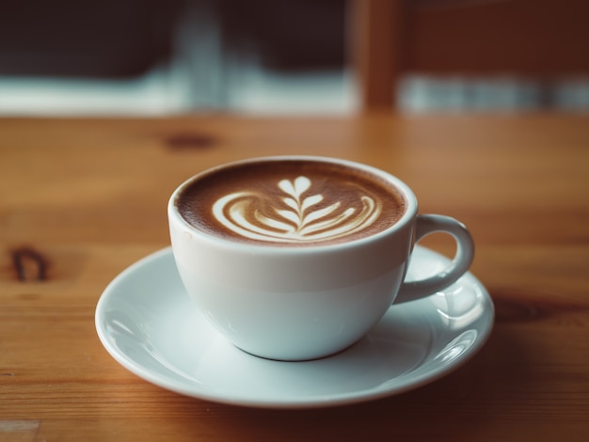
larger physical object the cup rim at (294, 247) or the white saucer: The white saucer.
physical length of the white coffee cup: 110 millimetres.
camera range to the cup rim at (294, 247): 417 millimetres.
